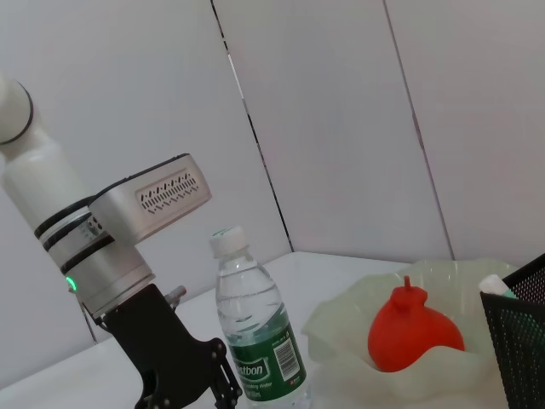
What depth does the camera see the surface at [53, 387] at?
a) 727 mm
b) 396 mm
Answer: a
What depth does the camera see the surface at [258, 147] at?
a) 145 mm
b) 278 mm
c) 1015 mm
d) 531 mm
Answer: c
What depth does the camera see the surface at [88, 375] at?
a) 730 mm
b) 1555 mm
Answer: a
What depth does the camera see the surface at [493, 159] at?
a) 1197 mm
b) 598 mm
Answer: b
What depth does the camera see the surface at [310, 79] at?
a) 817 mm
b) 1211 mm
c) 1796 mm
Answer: a
